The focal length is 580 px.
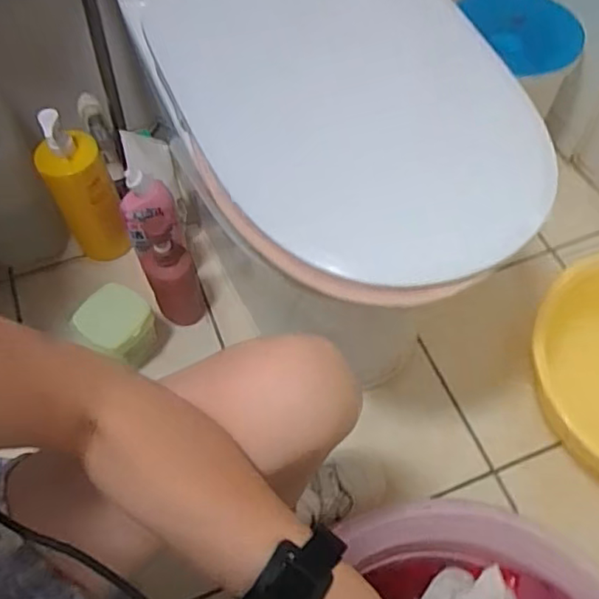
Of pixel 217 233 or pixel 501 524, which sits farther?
pixel 217 233

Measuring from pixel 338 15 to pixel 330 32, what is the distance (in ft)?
0.075

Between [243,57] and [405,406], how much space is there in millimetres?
558

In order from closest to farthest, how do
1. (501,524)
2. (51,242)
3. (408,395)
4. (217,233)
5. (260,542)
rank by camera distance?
(260,542), (501,524), (408,395), (51,242), (217,233)

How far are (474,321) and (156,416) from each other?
78.6 centimetres

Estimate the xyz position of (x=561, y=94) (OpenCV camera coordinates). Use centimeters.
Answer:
(49.8, -39.0, 110.8)

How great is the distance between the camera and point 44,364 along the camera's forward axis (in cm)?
30.7

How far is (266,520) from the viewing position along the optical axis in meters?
0.333

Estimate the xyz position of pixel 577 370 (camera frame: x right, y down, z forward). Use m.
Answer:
(0.443, 0.113, 0.929)

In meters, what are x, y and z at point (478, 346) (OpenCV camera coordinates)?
(0.305, 0.080, 0.995)

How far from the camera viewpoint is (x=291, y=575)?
31.6 centimetres

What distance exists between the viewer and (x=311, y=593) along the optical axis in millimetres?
313

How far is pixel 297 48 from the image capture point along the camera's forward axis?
780mm

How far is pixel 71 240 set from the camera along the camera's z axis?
1003 millimetres

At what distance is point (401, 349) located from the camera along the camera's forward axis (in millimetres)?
816

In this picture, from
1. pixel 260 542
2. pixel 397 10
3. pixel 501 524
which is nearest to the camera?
pixel 260 542

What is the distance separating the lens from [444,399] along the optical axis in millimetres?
909

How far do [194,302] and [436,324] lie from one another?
0.425m

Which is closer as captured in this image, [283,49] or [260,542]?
[260,542]

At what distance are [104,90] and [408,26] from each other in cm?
53.1

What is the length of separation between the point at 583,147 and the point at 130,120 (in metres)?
0.842

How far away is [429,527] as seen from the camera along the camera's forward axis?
662 millimetres

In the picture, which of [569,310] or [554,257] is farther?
[554,257]
